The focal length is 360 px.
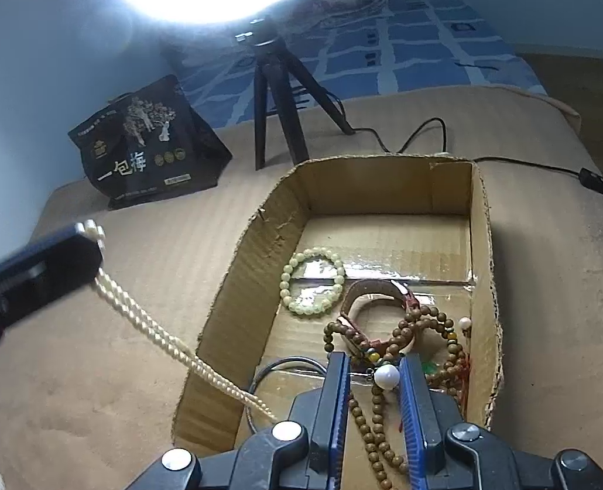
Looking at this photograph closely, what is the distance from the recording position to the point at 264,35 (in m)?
0.322

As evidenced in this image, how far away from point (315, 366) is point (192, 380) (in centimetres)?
8.9

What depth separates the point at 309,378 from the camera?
0.245m

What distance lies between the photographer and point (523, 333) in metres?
0.217

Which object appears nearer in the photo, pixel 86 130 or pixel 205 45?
pixel 86 130

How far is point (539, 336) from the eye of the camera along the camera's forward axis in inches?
8.24

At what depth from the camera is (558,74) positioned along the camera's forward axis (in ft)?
3.534

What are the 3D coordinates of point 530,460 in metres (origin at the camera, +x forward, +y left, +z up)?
(0.060, -0.051, -0.050)

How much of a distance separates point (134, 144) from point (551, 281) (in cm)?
53.5

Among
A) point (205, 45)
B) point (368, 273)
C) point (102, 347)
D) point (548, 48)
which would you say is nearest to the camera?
point (368, 273)

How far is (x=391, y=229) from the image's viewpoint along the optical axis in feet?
1.031

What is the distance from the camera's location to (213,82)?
87.8cm

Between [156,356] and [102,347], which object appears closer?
[156,356]

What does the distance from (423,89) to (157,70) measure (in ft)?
3.120

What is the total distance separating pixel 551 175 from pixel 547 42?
1.483m

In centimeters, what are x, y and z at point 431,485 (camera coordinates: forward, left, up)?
(6.1, -2.6, -5.2)

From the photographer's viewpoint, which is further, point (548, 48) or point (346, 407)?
point (548, 48)

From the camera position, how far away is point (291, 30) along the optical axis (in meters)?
0.981

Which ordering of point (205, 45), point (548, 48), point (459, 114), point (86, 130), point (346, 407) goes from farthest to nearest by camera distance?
point (548, 48) > point (205, 45) > point (86, 130) > point (459, 114) > point (346, 407)

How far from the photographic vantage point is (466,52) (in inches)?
23.69

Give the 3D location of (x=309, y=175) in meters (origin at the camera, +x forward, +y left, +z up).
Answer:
(0.329, -0.006, 0.064)

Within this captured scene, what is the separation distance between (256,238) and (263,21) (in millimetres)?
220

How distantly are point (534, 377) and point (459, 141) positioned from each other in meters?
0.289
